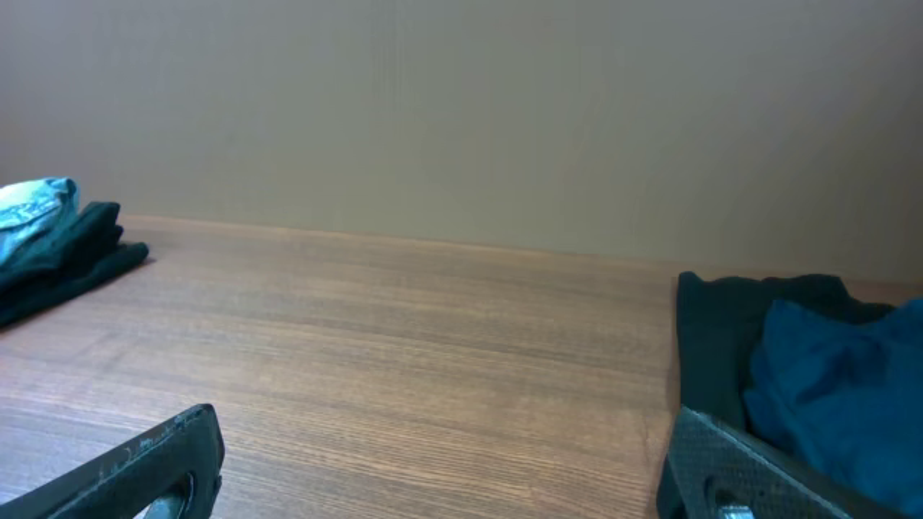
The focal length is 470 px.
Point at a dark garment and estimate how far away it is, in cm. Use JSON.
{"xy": [838, 369], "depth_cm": 35.4}
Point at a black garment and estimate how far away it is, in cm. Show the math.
Position in the image: (81, 258)
Edge pixels: (47, 233), (78, 294)
Size in the image = √((78 - 47)² + (294 - 233)²) = 68 px
True size ≈ 7.7 cm
Depth = focal length · true size / size in the image = 470 · 7.7 / 68 = 53.2 cm
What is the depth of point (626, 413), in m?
0.35
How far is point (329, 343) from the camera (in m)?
0.43
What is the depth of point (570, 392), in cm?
37.5
